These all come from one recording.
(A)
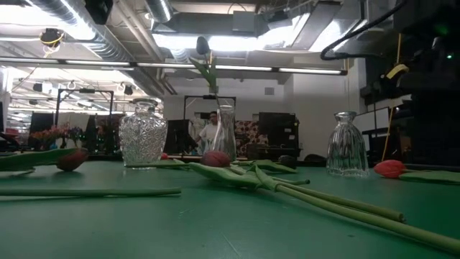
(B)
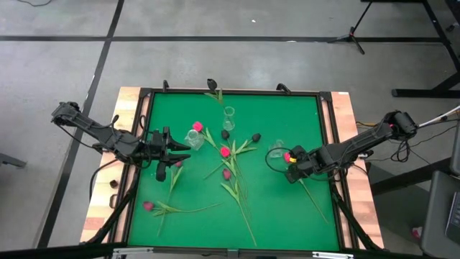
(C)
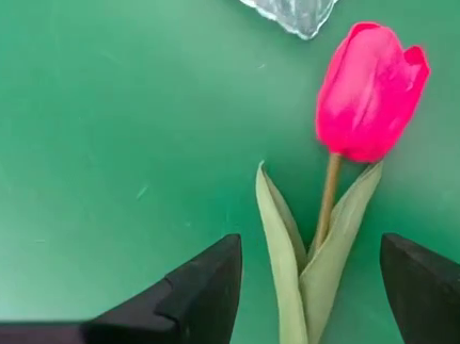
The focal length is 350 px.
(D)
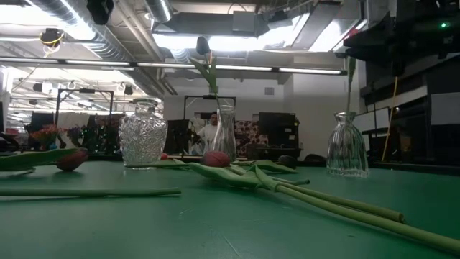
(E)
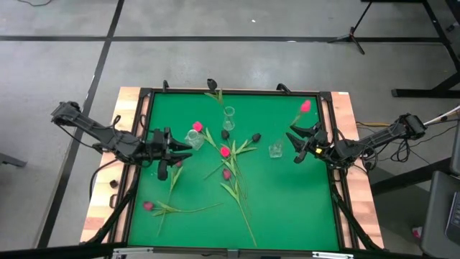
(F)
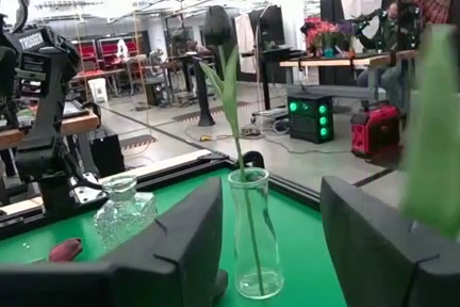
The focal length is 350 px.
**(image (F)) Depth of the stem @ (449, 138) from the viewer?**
Roughly 9.3 cm

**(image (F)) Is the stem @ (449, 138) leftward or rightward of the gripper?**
Right

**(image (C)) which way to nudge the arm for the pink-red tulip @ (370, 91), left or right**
Right

